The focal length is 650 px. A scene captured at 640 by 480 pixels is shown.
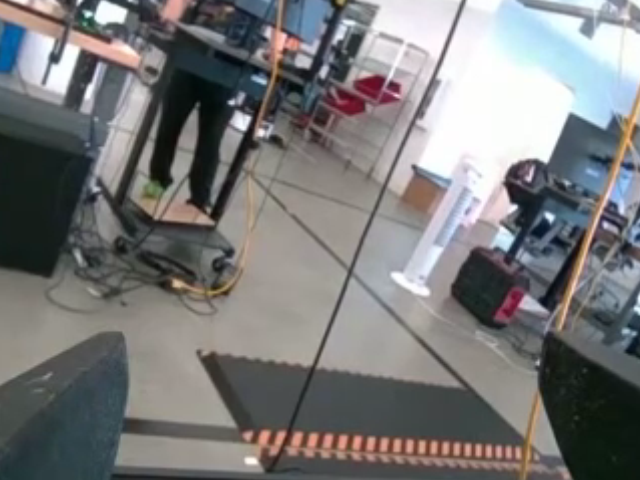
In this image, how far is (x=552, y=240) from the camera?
4.551 m

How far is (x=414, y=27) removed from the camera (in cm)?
506.7

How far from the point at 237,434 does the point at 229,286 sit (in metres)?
1.042

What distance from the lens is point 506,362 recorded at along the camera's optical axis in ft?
12.073

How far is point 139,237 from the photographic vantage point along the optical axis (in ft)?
9.216

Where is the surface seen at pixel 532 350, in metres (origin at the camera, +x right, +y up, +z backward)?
(1.288, -0.675, -4.045)

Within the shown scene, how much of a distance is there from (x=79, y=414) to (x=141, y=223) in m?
2.912

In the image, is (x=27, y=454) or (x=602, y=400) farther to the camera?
(x=602, y=400)

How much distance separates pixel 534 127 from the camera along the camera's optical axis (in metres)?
4.733

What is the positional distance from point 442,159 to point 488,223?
0.603 meters

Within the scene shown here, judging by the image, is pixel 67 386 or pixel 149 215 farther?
pixel 149 215

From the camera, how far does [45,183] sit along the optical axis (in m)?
2.132

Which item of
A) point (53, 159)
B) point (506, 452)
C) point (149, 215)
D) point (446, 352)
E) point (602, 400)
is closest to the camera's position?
point (602, 400)

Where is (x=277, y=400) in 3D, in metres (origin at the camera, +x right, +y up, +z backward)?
(-0.147, -0.550, -2.210)

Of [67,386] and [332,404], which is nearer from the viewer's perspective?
[67,386]

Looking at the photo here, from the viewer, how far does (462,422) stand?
266.9 cm

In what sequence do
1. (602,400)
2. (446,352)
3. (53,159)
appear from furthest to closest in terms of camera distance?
(446,352)
(53,159)
(602,400)

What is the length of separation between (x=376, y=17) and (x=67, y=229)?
358.0 cm

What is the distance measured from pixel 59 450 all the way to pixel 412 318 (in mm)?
3650

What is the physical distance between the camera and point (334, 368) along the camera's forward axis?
2.616 meters

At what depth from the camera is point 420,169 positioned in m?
5.123

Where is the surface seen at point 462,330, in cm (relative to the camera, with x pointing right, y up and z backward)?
(83.0, -53.3, -388.3)

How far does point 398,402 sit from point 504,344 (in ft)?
5.169
